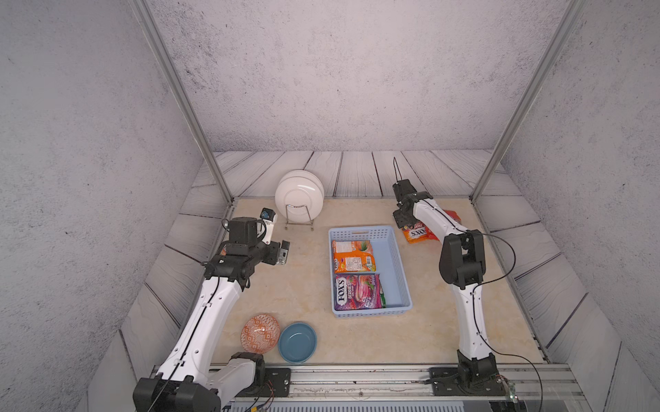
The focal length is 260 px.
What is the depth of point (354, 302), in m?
0.84
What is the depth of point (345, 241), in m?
1.02
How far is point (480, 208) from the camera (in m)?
1.26
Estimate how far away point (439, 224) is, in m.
0.68
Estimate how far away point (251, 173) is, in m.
1.16
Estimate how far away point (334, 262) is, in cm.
97.1
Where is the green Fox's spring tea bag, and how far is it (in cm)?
(382, 297), 88.2 cm
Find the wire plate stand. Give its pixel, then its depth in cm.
(311, 224), 110.4 cm
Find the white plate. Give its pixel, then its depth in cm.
(299, 194), 103.2 cm
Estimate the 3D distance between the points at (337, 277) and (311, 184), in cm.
37.7
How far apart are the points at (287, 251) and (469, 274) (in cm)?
46.9
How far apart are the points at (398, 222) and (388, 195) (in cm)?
32.0
